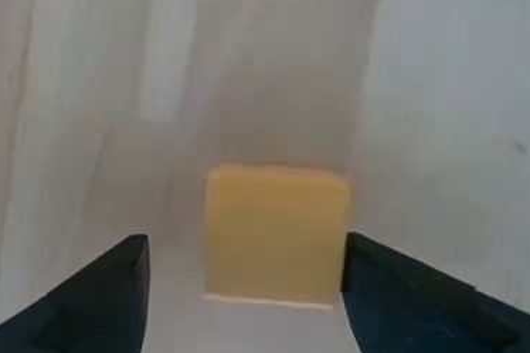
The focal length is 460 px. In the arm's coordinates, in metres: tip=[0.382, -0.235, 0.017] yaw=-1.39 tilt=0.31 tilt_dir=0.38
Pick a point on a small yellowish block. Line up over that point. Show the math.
Small yellowish block: pixel (277, 206)
Spot straight below the gripper: (242, 262)
Offset right in the image ≈ 0.007 m
Offset up in the image ≈ 0.015 m
Image right, in the arm's axes = (cos(yaw), sin(yaw)) = (cos(-1.39), sin(-1.39)) = (0.180, -0.984)
Image up, in the arm's axes = (-sin(yaw), cos(yaw)) = (0.984, 0.180)
Move = offset right · image right + offset up · image up = 0.007 · (0.180, -0.984) + 0.015 · (0.984, 0.180) = (0.016, -0.004) m
New position = tip + move = (0.382, -0.235) + (0.016, -0.004) = (0.398, -0.239) m
Distance to move = √(0.016² + (-0.004)²) = 0.016 m
Lined up already (within 0.02 m)? 0.016 < 0.02, so yes
